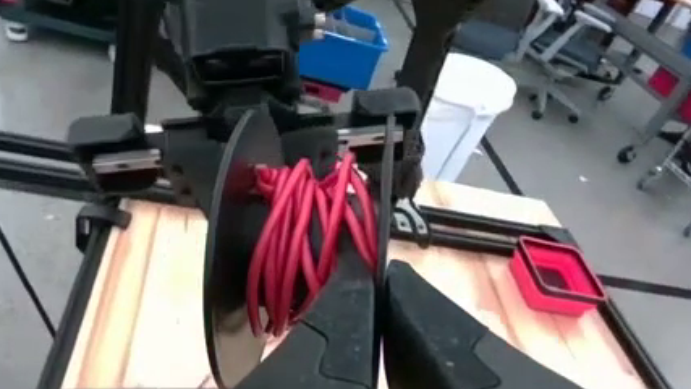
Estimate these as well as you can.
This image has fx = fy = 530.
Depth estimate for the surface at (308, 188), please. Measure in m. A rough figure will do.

It's 0.12 meters away.

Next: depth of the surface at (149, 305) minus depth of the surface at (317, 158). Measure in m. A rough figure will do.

The gap is 0.31 meters.

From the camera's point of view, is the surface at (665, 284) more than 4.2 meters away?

No

